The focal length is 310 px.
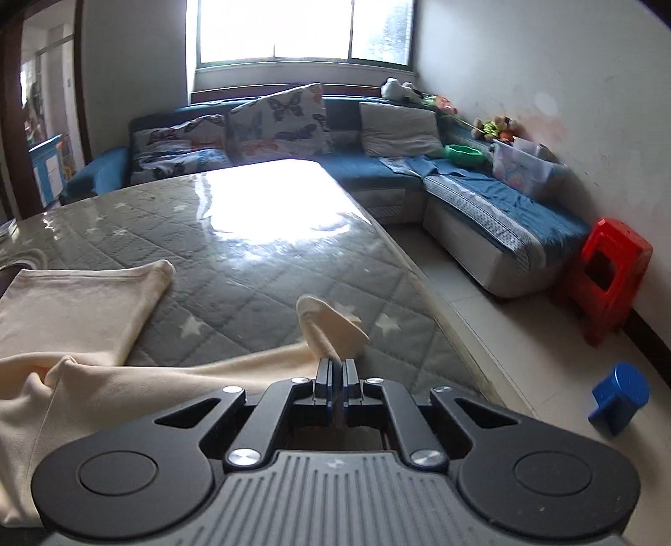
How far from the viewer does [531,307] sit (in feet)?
4.383

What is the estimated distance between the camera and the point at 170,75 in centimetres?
146.7

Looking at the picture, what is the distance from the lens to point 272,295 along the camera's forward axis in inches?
10.64

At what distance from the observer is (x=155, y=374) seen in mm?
138

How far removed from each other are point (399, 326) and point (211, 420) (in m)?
0.198

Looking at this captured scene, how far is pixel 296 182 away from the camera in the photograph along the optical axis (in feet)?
1.634

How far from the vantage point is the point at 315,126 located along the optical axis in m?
1.792

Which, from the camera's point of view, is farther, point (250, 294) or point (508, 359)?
point (508, 359)

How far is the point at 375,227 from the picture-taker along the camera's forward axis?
381 mm

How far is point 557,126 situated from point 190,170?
2.194 meters

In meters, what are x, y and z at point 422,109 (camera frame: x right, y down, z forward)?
(0.631, -1.345, 1.957)

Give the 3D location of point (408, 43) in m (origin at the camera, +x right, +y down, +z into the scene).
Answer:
(0.736, -2.546, 2.363)

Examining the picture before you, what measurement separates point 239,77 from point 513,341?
2748 mm

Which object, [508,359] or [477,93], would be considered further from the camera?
[477,93]

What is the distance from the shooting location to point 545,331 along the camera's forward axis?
3.976 ft

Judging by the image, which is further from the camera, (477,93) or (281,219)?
(477,93)

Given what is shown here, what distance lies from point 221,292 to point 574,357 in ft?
4.849

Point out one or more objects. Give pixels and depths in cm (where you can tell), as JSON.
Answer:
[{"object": "blue sofa", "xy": [378, 172], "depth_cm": 159.4}, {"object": "table", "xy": [260, 269], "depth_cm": 30.0}, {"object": "blue stool", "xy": [621, 397]}, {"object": "red stool", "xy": [604, 273]}]
